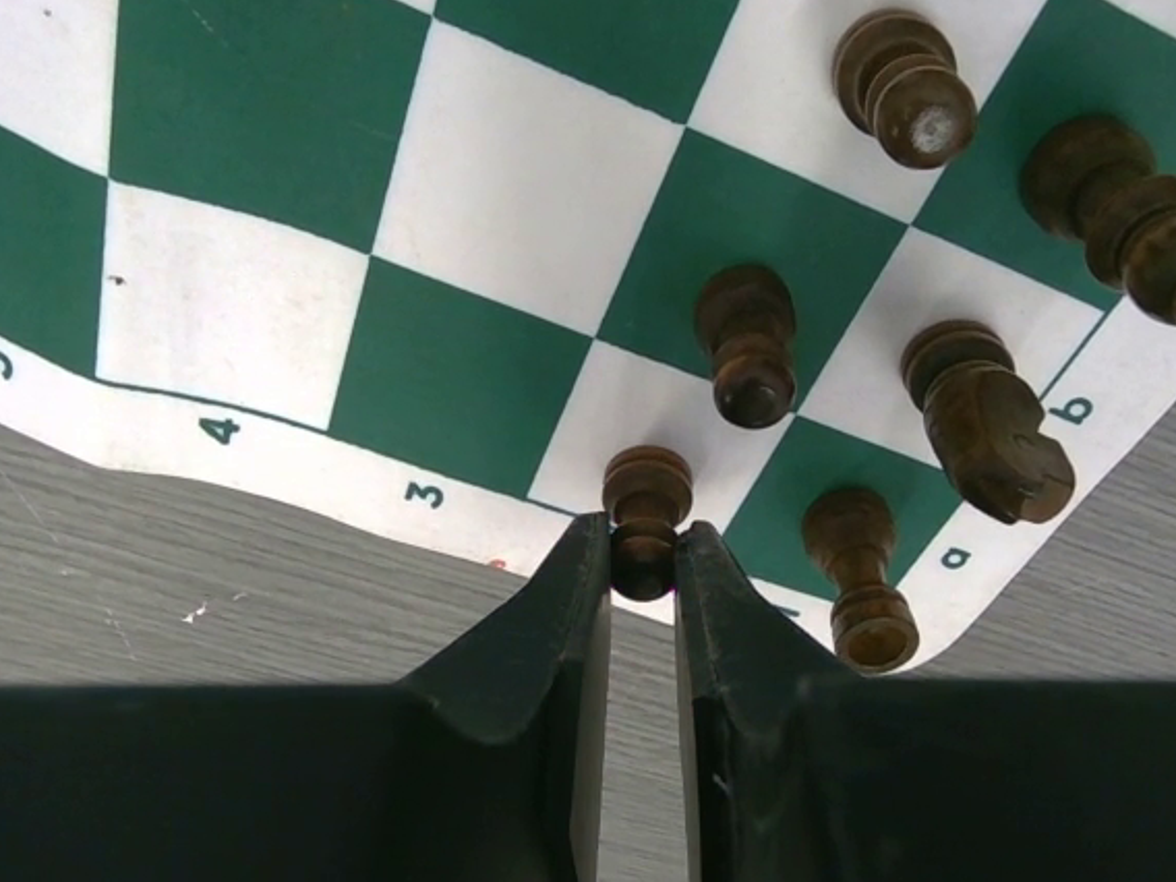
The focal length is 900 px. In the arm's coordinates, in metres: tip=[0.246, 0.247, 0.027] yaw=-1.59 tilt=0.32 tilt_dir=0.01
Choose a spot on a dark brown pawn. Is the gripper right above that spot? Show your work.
Dark brown pawn: at (647, 481)
Going straight down, the gripper lands at: (639, 537)
Offset right in the image: about 0.001 m
Offset up in the image: about 0.005 m
Image right, in the arm's axes = (cos(yaw), sin(yaw)) = (cos(-1.59), sin(-1.59)) = (-0.019, -1.000)
Image up, in the arm's axes = (-sin(yaw), cos(yaw)) = (1.000, -0.019)
Move = offset right * image right + offset up * image up = 0.001 * (-0.019, -1.000) + 0.005 * (1.000, -0.019) = (0.005, -0.001) m
New position = tip + move = (0.246, 0.247) + (0.005, -0.001) = (0.251, 0.246) m
Length of the move = sqrt(0.005^2 + (-0.001)^2) = 0.005 m
Lined up (within 0.02 m)? 0.005 < 0.02, so yes
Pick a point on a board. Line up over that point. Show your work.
Board: at (276, 195)
Going straight down, the gripper lands at: (639, 537)
Offset right in the image: about -0.053 m
Offset up in the image: about 0.054 m
Image right, in the arm's axes = (cos(yaw), sin(yaw)) = (cos(-1.59), sin(-1.59)) = (-0.019, -1.000)
Image up, in the arm's axes = (-sin(yaw), cos(yaw)) = (1.000, -0.019)
Move = offset right * image right + offset up * image up = -0.053 * (-0.019, -1.000) + 0.054 * (1.000, -0.019) = (0.055, 0.052) m
New position = tip + move = (0.246, 0.247) + (0.055, 0.052) = (0.301, 0.299) m
Length of the move = sqrt(0.055^2 + 0.052^2) = 0.076 m
Lined up already (within 0.02 m)? 0.076 >= 0.02, so no
